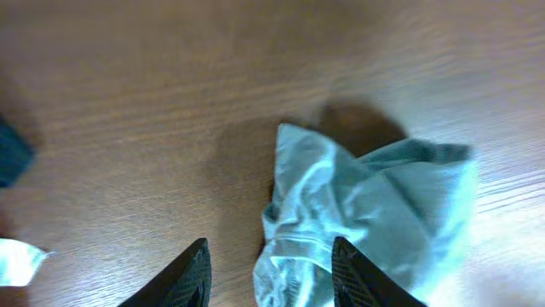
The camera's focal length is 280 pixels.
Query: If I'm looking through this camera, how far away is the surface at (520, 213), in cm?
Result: Around 33.3cm
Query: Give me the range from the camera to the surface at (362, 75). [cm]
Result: Around 23.7cm
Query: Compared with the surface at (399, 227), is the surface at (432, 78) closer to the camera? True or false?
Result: False
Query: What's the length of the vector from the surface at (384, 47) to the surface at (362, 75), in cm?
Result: Around 3.0cm
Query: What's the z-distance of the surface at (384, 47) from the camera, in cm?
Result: Around 23.5cm
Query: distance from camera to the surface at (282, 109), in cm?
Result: Around 22.9cm
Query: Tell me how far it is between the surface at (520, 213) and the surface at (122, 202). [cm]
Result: Around 43.8cm
